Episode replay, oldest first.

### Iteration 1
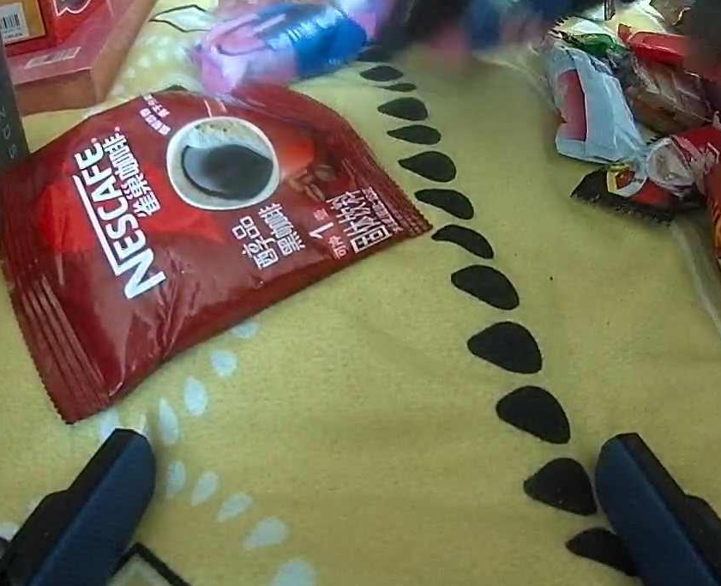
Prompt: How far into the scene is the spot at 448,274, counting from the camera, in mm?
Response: 133 mm

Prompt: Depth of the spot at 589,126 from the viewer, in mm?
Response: 170 mm


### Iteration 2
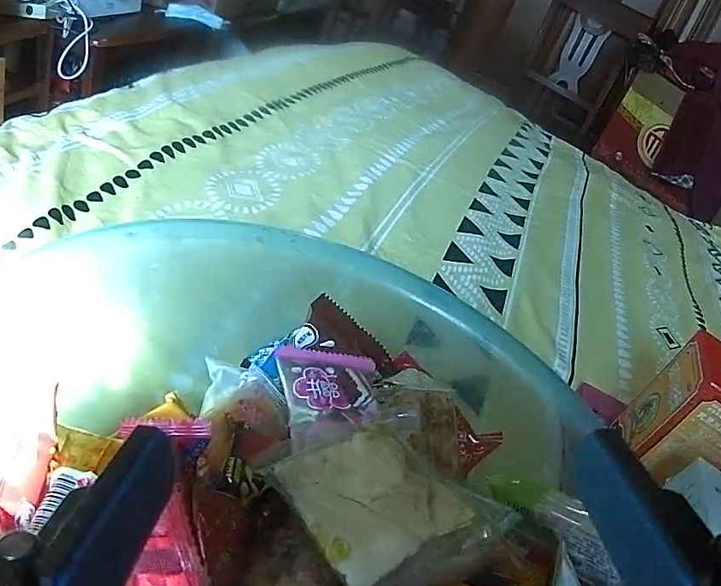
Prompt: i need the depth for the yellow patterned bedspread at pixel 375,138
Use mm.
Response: 722 mm

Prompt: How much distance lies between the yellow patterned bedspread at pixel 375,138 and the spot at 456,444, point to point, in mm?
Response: 549 mm

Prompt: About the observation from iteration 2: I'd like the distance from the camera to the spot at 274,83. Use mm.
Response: 746 mm

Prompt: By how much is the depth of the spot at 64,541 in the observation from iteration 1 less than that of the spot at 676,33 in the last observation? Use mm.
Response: 1501 mm

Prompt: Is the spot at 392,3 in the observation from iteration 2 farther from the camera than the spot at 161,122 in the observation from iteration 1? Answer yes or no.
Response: Yes

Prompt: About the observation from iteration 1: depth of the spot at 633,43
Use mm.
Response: 208 mm

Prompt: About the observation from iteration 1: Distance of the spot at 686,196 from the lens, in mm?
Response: 150 mm

